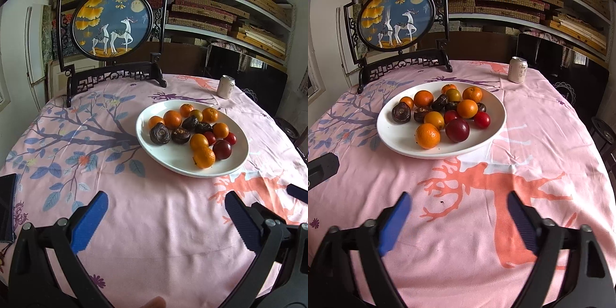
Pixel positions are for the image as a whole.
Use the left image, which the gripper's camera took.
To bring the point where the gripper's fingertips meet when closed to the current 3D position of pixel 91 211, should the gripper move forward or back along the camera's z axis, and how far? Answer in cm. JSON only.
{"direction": "back", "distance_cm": 4.3}

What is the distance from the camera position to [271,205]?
20.0 cm

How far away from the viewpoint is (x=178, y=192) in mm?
232

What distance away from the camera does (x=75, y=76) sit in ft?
1.371

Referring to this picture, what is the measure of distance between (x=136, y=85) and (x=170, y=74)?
24.3 centimetres

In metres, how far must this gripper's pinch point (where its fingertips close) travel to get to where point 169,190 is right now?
0.109

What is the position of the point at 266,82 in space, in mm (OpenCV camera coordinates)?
(1105, -711, 995)

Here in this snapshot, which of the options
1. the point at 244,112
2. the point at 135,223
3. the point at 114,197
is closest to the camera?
the point at 135,223

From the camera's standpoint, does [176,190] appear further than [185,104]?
No

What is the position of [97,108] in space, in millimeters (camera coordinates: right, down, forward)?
(-172, -134, 401)

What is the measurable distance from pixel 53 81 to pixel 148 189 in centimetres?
147.7

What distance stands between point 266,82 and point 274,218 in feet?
5.185

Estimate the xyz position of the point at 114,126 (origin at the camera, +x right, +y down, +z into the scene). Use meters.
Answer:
(-0.097, -0.068, 0.344)

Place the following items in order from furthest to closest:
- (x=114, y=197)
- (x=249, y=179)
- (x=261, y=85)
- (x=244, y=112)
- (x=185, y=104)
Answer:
(x=261, y=85) → (x=244, y=112) → (x=185, y=104) → (x=249, y=179) → (x=114, y=197)

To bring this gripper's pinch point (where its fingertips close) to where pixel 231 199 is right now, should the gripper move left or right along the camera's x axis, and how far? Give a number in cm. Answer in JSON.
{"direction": "right", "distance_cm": 4.8}

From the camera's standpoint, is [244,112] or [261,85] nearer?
[244,112]

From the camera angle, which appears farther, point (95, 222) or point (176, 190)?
point (176, 190)

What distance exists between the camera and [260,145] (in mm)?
319

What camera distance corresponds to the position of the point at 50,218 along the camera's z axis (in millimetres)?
178

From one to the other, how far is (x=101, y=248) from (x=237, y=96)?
2.277 ft

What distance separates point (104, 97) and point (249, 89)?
1303mm

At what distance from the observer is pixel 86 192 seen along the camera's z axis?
0.220m

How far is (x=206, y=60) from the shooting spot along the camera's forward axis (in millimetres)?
956

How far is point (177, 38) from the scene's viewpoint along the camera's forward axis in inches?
39.75

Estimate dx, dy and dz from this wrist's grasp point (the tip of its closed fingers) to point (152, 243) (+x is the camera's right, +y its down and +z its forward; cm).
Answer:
(-1.5, 9.2, 4.3)

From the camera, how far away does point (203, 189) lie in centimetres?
23.7

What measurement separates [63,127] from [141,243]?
0.350 meters
